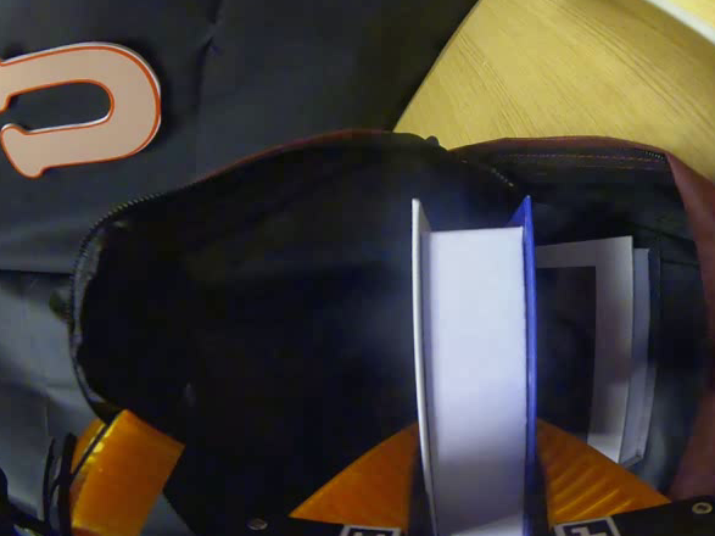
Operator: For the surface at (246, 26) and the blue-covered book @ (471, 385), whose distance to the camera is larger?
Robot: The surface at (246, 26) lies farther out.
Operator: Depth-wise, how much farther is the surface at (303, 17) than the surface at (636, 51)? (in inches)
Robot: That's about 6.8 inches.
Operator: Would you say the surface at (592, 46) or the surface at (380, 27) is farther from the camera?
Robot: The surface at (380, 27) is farther.
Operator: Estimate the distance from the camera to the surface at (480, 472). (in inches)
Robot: That's 3.9 inches.
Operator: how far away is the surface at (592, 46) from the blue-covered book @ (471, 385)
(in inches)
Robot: Roughly 12.7 inches in a straight line.
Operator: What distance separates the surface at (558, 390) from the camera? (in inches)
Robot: About 9.4 inches.
